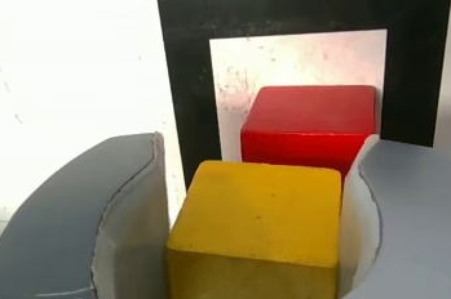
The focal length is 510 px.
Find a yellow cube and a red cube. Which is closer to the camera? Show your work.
Yellow cube: at (253, 237), depth ≈ 11.8 cm
Red cube: at (297, 126), depth ≈ 15.9 cm
Compare the depths: 11.8 < 15.9
Closer to the camera: yellow cube
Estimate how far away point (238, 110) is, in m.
0.20
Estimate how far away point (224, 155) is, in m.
0.21
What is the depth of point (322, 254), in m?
0.11
